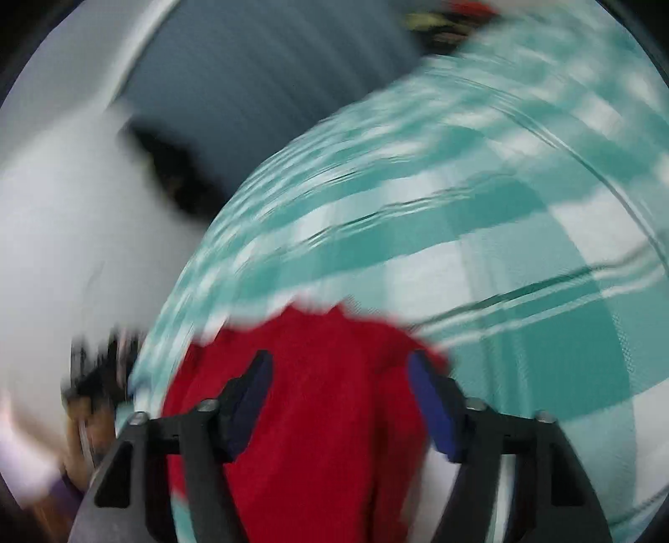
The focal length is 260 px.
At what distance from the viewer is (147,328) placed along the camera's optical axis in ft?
5.411

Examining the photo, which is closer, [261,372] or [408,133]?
[261,372]

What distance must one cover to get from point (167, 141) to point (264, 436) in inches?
105.54

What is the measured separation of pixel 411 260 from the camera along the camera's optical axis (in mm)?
227

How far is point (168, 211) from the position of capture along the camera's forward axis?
6.615 feet

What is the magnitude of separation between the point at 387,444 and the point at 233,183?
2.707 metres

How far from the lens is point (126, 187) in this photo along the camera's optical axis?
163.3 centimetres

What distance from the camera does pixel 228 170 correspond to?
2202mm

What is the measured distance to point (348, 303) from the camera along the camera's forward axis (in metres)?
0.237

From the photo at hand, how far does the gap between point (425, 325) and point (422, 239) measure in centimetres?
9.4

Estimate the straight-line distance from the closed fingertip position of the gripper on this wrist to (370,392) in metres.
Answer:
0.051

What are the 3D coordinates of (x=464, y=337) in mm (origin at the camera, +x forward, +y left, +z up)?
(156, -85, -34)

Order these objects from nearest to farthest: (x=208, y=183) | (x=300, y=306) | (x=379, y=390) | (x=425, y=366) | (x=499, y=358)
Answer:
(x=425, y=366) < (x=499, y=358) < (x=379, y=390) < (x=300, y=306) < (x=208, y=183)

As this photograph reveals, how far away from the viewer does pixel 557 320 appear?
0.116 m

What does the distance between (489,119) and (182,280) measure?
901mm

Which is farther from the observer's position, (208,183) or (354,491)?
(208,183)

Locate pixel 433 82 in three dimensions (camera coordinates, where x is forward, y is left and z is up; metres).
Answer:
(0.622, -0.322, 0.688)

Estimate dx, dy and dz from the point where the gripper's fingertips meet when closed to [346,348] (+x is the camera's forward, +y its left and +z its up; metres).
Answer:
(0.065, -0.006, -0.011)

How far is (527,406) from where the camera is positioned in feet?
0.340

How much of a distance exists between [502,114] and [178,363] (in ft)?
2.242

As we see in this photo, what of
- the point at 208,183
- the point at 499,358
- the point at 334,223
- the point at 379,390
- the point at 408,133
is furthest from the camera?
the point at 208,183

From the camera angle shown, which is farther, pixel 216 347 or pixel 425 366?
pixel 216 347

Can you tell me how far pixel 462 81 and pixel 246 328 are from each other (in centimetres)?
80.1

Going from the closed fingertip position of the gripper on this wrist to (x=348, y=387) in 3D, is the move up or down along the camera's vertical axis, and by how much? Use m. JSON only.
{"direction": "down", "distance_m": 0.034}

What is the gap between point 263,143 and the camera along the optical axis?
6.441 feet

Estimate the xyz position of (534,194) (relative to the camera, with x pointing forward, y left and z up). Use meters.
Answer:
(0.177, -0.183, 0.087)

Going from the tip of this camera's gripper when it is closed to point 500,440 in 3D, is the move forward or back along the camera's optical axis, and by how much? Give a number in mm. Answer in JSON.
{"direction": "back", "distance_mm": 75}
